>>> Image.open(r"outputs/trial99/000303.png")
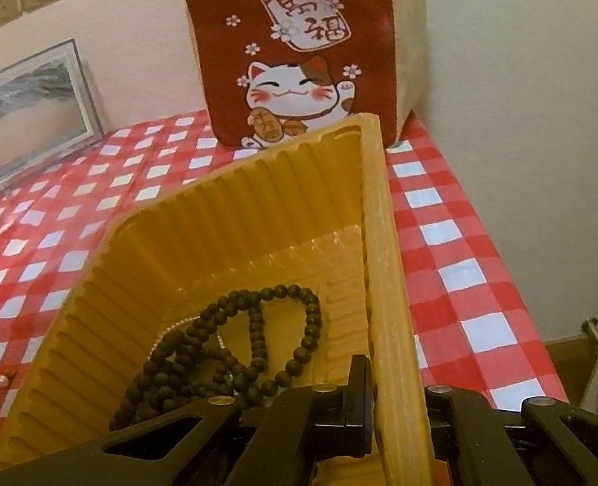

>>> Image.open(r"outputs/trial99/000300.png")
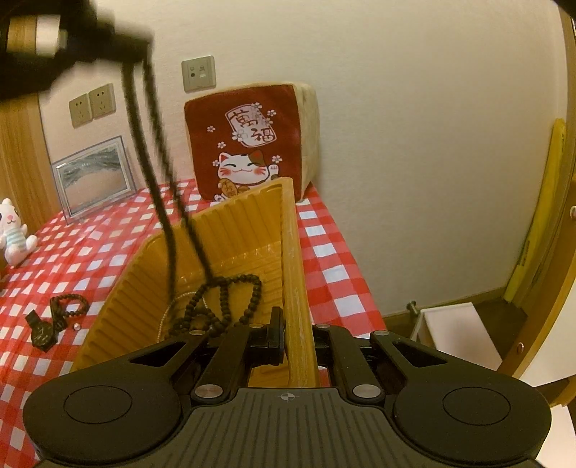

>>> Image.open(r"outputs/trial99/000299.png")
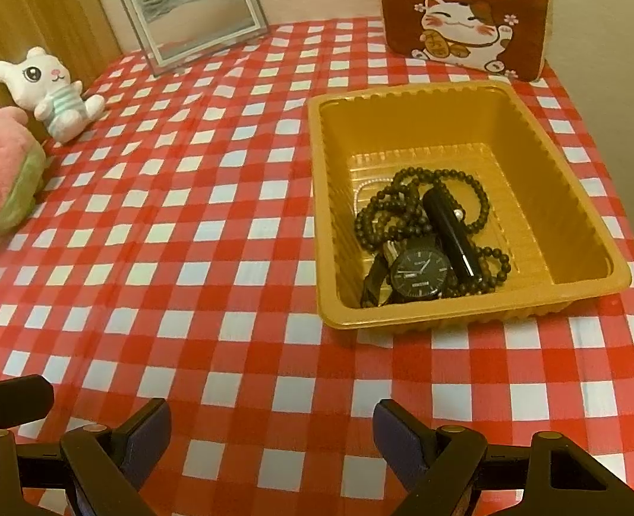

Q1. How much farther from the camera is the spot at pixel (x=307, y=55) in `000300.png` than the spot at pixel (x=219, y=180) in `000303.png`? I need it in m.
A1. 0.243

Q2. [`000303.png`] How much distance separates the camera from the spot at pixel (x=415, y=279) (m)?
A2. 0.315

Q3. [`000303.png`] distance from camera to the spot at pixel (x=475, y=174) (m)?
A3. 0.783

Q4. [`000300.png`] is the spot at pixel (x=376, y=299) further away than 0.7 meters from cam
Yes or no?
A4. Yes.

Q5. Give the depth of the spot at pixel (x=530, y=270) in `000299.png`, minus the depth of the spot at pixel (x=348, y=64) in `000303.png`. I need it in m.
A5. -0.121

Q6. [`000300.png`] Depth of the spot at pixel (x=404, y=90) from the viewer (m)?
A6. 0.622

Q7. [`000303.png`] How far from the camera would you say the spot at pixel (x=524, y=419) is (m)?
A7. 0.078

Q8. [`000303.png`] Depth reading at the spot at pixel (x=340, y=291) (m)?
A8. 0.263

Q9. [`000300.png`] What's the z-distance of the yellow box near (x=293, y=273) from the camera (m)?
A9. 0.139

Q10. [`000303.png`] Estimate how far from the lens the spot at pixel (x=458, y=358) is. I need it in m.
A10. 0.251

